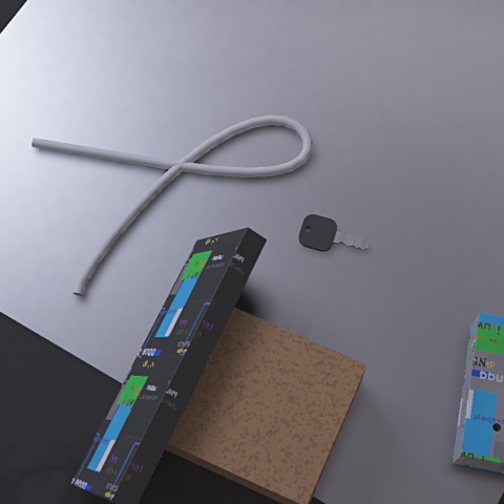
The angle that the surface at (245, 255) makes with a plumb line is 58 degrees.
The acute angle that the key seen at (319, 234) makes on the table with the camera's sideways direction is 18 degrees.
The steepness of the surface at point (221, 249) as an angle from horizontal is 58 degrees.
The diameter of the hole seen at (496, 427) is 0.2 in.
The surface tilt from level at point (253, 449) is 0 degrees.
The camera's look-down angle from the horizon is 69 degrees.
